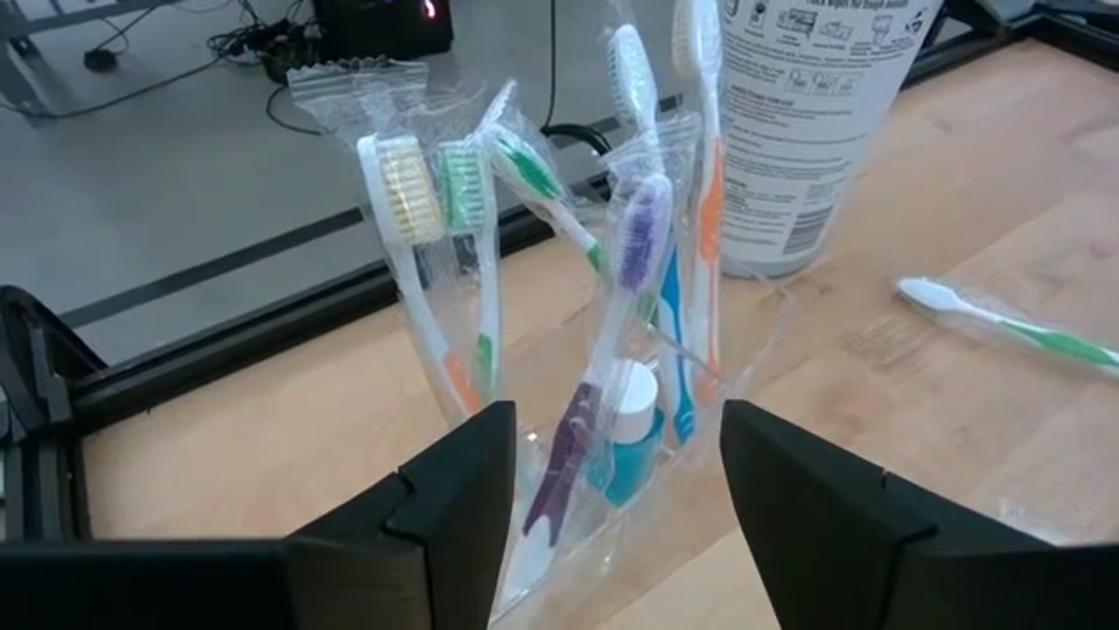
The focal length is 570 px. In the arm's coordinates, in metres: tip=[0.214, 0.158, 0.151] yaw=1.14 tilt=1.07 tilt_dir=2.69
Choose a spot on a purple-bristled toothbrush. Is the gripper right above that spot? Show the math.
Purple-bristled toothbrush: at (639, 247)
Going straight down, the gripper lands at: (572, 623)
Error right in the image ≈ 0.013 m
Error up in the image ≈ 0.074 m
Image right, in the arm's axes = (cos(yaw), sin(yaw)) = (cos(1.14), sin(1.14)) = (0.418, 0.909)
Image up, in the arm's axes = (-sin(yaw), cos(yaw)) = (-0.909, 0.418)
Move = error right × image right + error up × image up = 0.013 × (0.418, 0.909) + 0.074 × (-0.909, 0.418) = (-0.062, 0.043) m
New position = tip + move = (0.214, 0.158) + (-0.062, 0.043) = (0.152, 0.201) m
Distance to move = √((-0.062)² + 0.043²) = 0.075 m
Lined up (within 0.02 m)? 0.075 ≥ 0.02, so no
